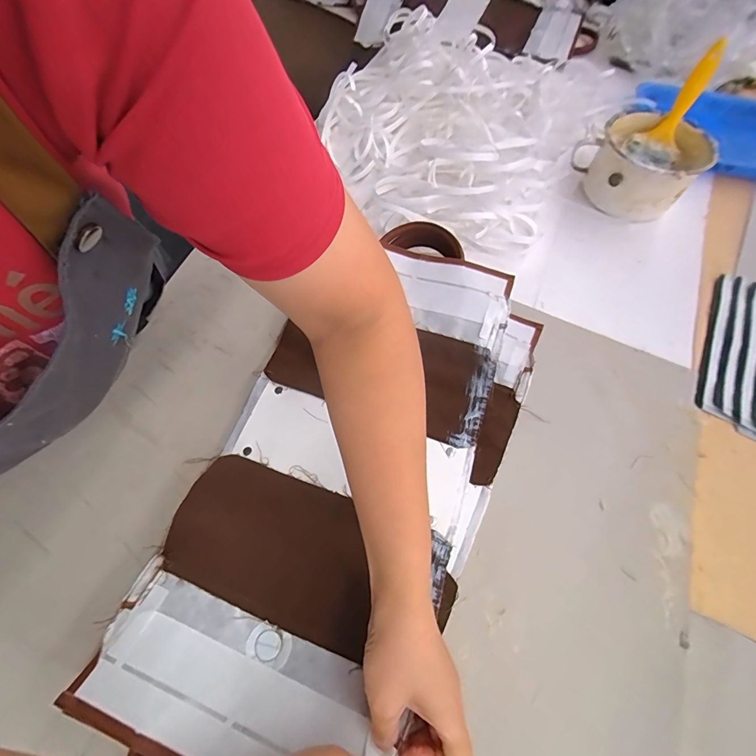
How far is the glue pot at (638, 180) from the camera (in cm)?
55.5
